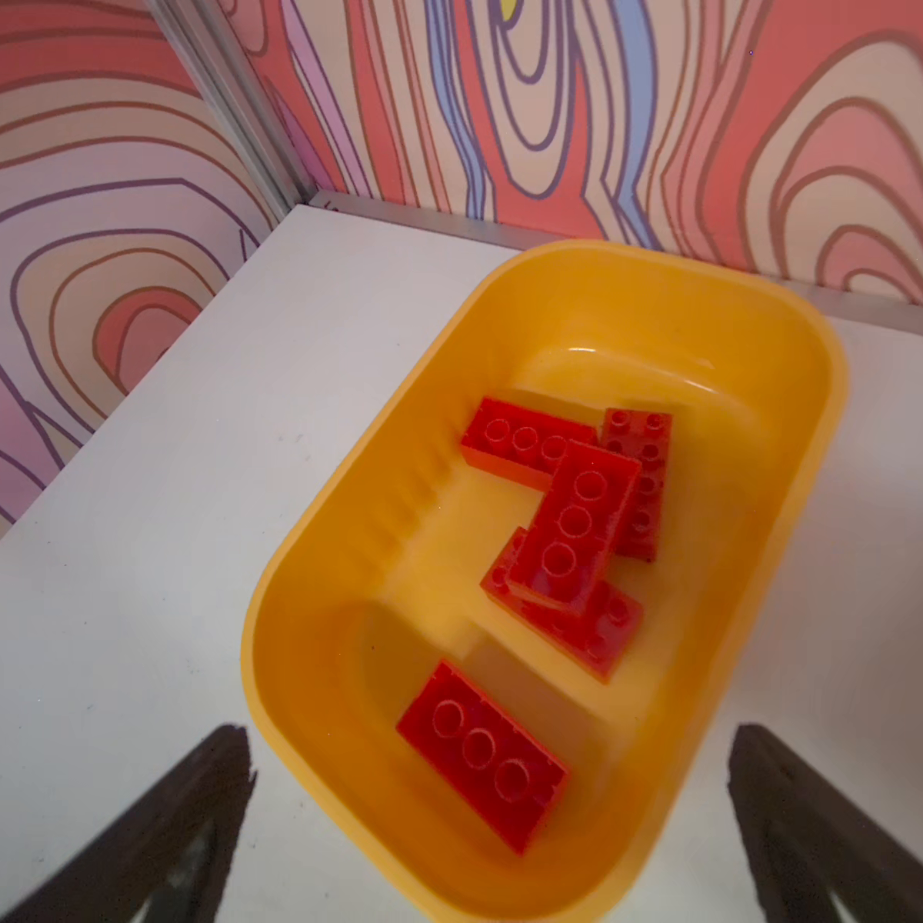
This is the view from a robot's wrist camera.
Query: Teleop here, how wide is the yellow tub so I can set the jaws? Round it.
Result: 16 cm
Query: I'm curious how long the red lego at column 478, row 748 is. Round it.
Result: Roughly 6 cm.
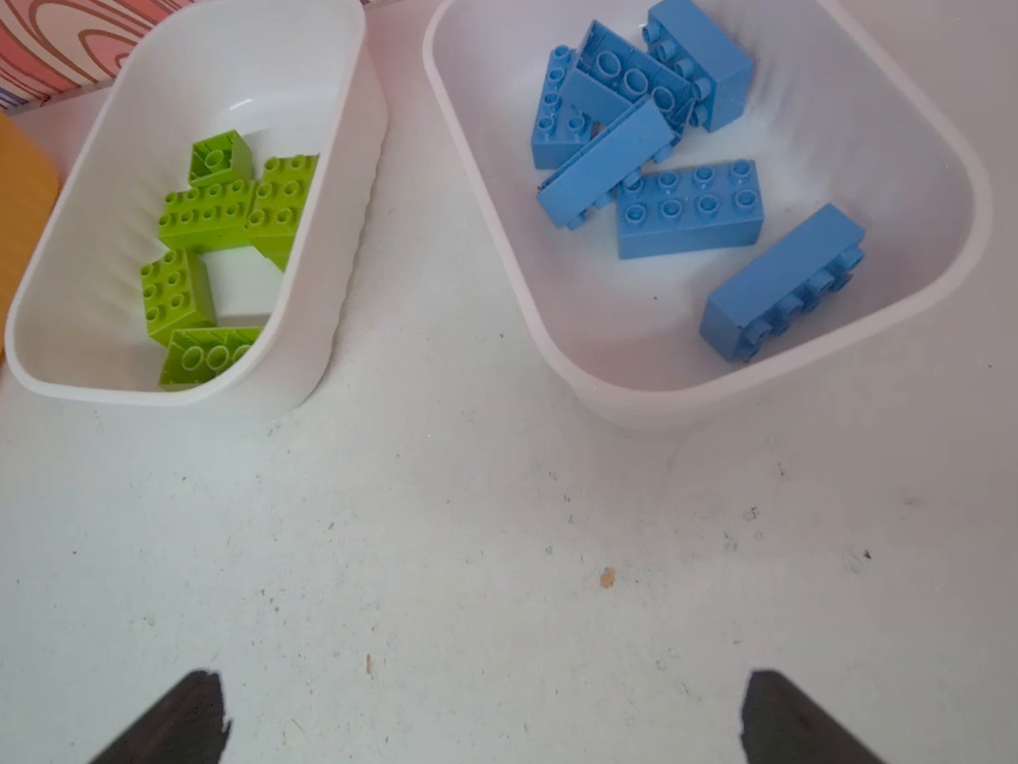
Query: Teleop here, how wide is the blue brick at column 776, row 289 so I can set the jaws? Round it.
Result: 3 cm
